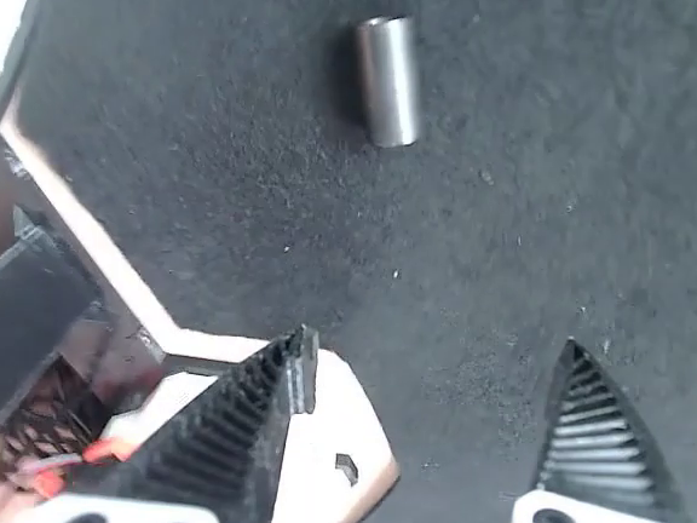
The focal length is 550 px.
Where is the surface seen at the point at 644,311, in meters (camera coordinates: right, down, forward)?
(0.112, 0.019, 0.212)

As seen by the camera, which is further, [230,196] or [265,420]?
[230,196]

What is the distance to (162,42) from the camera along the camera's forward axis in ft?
0.558

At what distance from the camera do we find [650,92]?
0.571 feet

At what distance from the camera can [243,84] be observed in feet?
0.572

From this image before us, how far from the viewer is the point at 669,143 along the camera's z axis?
0.596ft

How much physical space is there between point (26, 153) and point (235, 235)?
0.075m

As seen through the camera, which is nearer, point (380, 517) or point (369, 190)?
point (369, 190)

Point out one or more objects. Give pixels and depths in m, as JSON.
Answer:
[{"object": "mounting plate", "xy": [90, 263], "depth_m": 0.206}, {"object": "loose grey sleeve", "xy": [389, 80], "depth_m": 0.167}]

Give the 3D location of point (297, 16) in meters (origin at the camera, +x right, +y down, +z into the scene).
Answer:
(-0.015, -0.074, 0.165)

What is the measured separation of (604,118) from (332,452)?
0.571 feet

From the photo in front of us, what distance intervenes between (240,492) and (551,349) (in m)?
0.165

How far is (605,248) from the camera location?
0.655 feet

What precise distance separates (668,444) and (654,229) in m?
0.107

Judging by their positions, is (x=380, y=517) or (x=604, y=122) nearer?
(x=604, y=122)

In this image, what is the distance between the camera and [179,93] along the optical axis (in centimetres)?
17.7

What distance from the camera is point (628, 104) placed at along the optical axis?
0.577 feet

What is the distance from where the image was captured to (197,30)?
168mm
